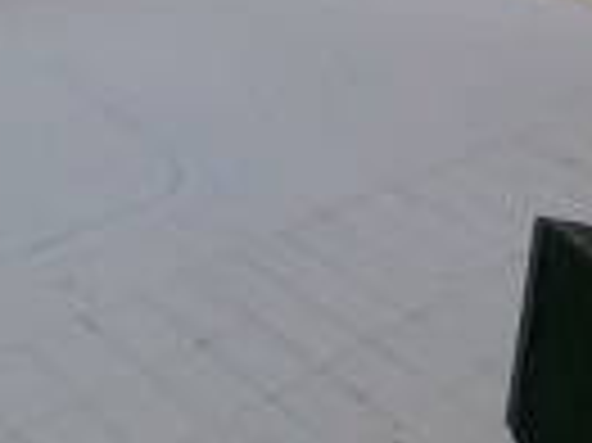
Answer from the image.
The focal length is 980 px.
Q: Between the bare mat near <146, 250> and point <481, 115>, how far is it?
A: My estimate is 0.185m.
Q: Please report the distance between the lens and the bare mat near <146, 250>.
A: I'd estimate 0.283m.
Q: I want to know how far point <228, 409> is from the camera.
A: That's 0.235m.
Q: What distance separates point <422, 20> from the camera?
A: About 0.509m from the camera.
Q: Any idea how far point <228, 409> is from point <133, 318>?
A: Close to 0.038m.
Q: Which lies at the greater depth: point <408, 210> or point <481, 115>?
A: Point <481, 115> is the farther one.
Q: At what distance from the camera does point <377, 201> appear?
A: 0.339m or so.
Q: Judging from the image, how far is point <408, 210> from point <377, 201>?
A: roughly 0.011m
